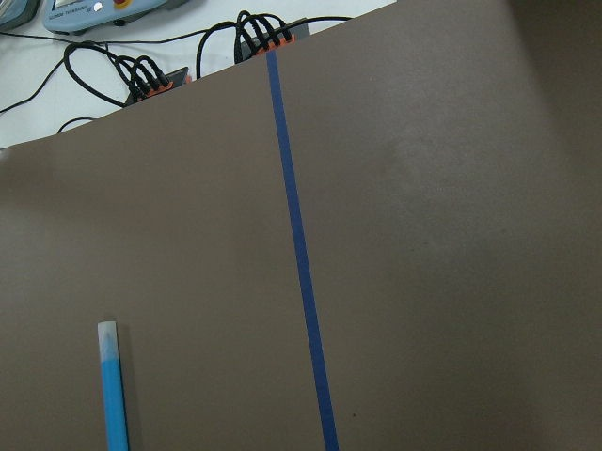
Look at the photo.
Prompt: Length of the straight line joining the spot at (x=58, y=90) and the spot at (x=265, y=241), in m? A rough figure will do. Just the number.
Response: 0.53

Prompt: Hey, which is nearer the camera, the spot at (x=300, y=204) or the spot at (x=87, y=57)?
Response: spot at (x=300, y=204)

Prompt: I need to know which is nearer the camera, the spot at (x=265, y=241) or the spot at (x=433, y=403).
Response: spot at (x=433, y=403)

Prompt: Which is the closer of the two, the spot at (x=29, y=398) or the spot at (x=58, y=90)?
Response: spot at (x=29, y=398)

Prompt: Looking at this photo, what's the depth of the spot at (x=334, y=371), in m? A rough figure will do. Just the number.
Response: 0.33

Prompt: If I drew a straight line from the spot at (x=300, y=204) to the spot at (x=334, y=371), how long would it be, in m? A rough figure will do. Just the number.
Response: 0.14

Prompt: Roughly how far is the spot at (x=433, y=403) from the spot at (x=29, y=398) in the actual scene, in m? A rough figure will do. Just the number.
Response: 0.38

